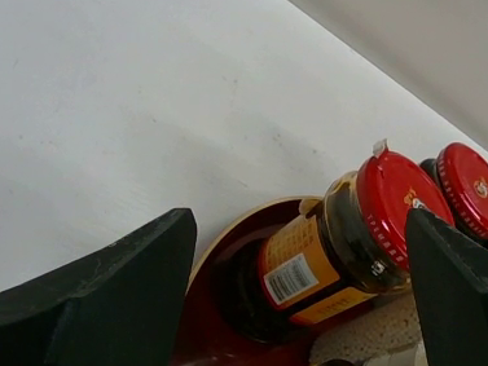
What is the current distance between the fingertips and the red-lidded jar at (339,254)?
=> 0.098 m.
